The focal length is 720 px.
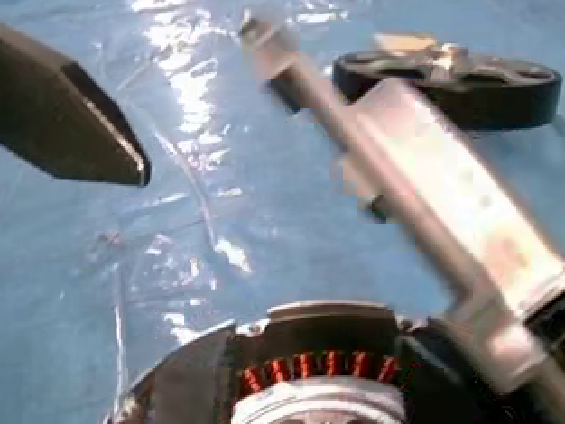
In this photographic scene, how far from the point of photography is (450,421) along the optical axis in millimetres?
78

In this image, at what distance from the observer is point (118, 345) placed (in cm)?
21.8

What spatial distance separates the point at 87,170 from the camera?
0.539ft

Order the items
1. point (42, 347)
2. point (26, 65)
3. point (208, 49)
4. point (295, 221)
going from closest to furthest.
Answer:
point (26, 65) < point (42, 347) < point (295, 221) < point (208, 49)

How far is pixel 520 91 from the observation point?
27.2cm

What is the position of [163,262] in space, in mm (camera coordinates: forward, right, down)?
(250, -42, 18)

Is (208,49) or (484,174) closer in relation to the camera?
(484,174)

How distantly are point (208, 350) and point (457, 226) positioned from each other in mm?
32

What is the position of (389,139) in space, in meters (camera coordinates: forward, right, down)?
(0.085, 0.012, -0.008)

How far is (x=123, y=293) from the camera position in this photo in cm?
23.8

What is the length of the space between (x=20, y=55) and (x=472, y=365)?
129 millimetres

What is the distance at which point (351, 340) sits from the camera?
0.117 metres

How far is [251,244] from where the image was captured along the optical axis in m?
0.253

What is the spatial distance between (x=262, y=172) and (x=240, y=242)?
0.149 feet

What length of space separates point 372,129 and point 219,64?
30.7 centimetres

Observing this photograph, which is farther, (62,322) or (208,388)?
(62,322)

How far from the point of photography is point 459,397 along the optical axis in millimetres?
78

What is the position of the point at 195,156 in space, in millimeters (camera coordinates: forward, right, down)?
(308, -37, -24)

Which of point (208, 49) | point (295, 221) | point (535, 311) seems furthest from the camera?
point (208, 49)

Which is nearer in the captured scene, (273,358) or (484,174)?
(484,174)

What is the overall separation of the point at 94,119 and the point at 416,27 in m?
0.272

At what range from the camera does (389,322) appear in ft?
0.393
